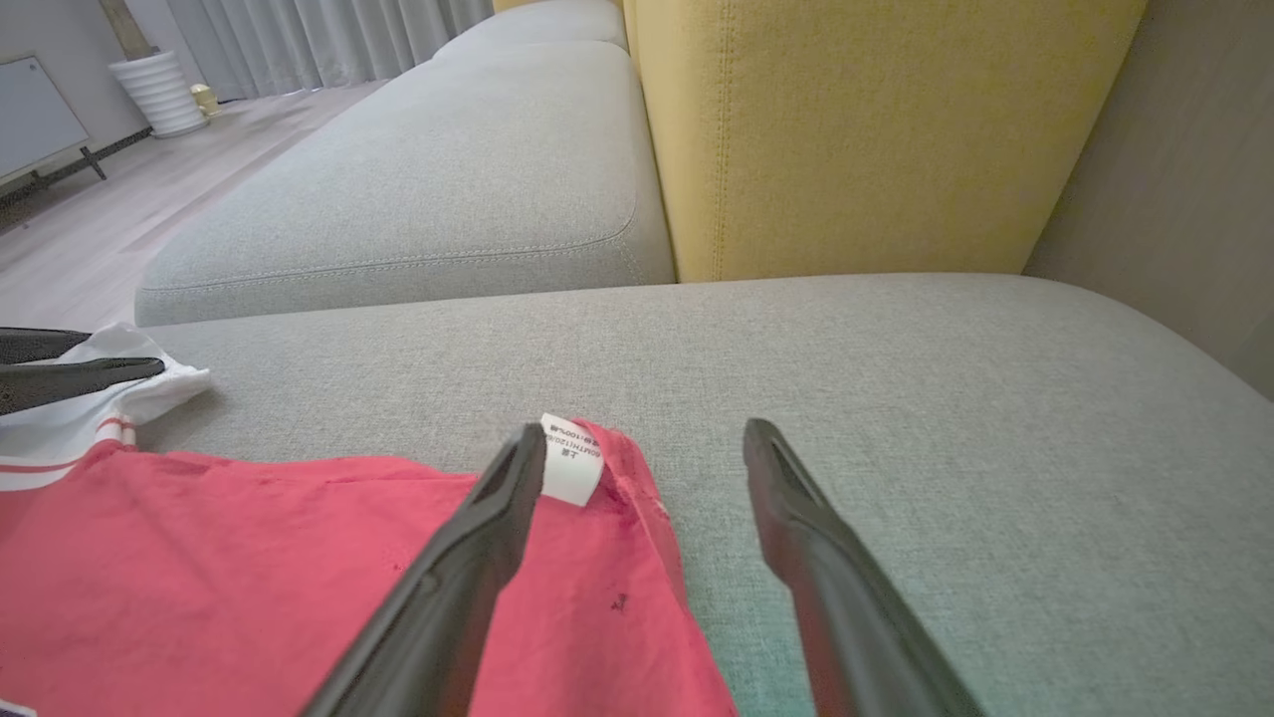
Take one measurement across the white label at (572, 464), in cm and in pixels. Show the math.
Real size ≈ 2.9 cm
Opposite edges: (571, 421), (573, 505)
Apparent size = sqrt((573 - 571)^2 + (505 - 421)^2) = 84 px
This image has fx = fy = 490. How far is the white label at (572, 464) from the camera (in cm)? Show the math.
Depth = focal length * real size / apparent size = 490 * 2.9 / 84 = 16.9 cm
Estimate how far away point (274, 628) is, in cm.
14.7
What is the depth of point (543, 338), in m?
0.274
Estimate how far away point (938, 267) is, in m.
0.409
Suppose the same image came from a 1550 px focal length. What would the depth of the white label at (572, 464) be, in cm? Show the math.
Depth = focal length * real size / apparent size = 1550 * 2.9 / 84 = 53.5 cm
